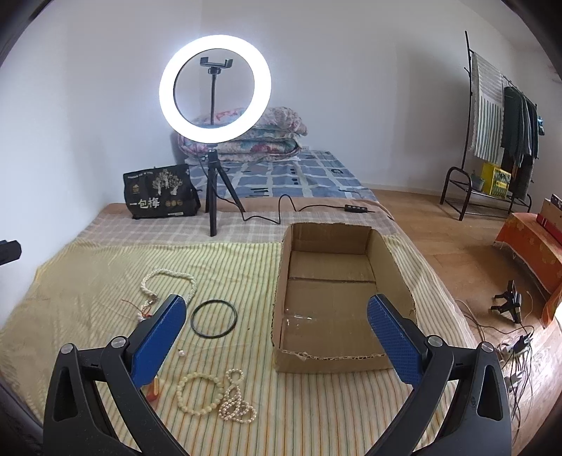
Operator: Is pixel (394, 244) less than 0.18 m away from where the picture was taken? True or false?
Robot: false
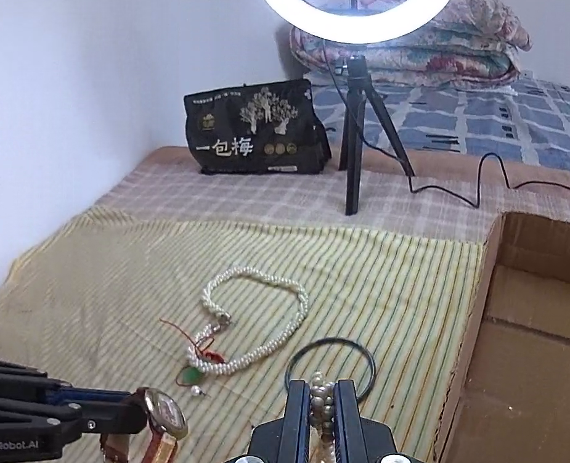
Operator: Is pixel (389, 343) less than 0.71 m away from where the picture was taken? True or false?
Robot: true
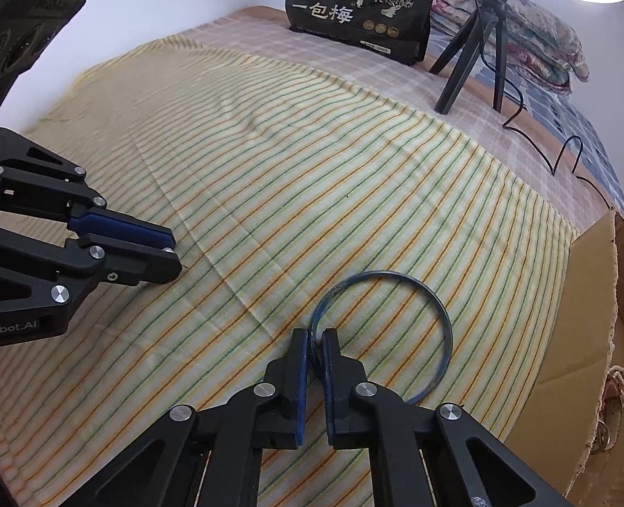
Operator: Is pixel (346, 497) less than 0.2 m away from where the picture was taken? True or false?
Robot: true
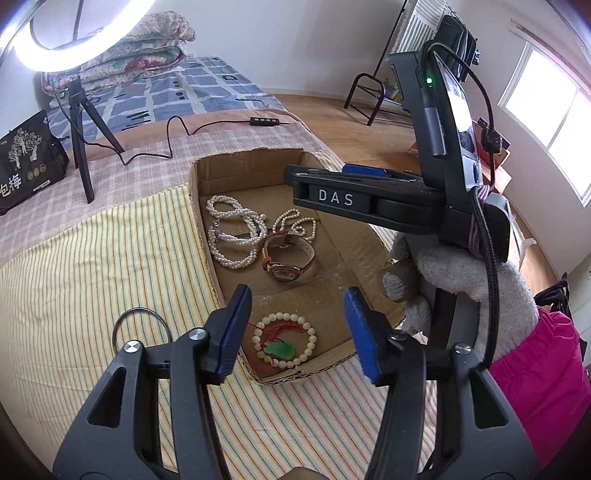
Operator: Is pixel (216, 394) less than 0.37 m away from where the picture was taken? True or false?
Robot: true
